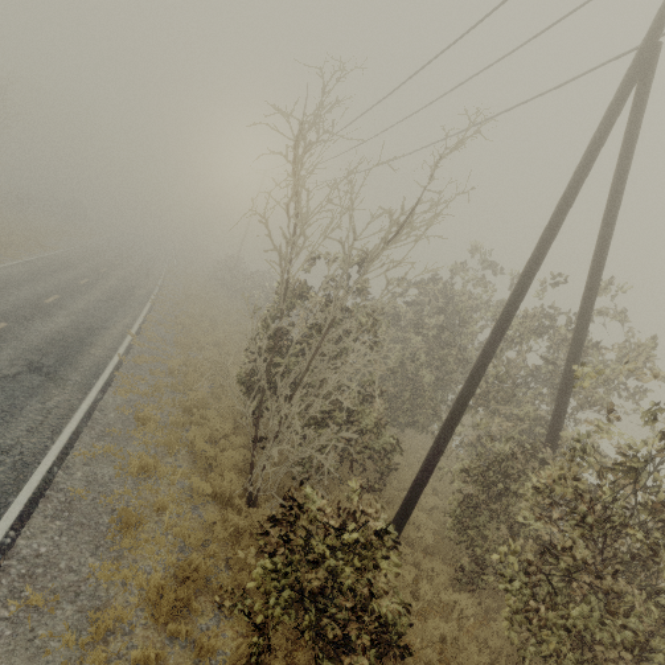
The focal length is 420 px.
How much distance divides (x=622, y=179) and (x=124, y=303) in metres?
22.0

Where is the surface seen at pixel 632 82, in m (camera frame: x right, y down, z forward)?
(4.83, -3.98, 7.39)

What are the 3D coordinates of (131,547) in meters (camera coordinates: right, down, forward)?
(-3.49, 3.75, 6.92)

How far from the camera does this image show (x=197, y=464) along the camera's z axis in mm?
9984

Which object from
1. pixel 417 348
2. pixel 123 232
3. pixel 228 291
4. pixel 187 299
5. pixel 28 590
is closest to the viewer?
pixel 28 590

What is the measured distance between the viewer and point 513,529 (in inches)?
331

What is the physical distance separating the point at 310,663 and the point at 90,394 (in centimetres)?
910

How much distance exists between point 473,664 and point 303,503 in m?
4.11

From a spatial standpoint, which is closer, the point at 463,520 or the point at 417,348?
the point at 463,520

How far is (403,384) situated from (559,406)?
661cm

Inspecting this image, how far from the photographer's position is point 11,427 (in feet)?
28.5

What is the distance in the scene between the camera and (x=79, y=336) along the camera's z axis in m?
15.4

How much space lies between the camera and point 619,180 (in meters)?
7.77

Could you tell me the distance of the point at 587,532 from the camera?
4977 mm

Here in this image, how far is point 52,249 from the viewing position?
31.7m

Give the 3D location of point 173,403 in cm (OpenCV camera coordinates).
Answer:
(-501, 229, 1302)

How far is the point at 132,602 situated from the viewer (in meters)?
5.92

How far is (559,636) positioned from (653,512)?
196 cm

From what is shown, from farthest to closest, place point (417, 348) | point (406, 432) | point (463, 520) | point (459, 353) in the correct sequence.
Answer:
point (406, 432)
point (417, 348)
point (459, 353)
point (463, 520)

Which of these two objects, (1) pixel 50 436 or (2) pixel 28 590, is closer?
(2) pixel 28 590

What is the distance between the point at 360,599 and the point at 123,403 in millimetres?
9038

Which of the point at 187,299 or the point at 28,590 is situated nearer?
the point at 28,590

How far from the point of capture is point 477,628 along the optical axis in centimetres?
797
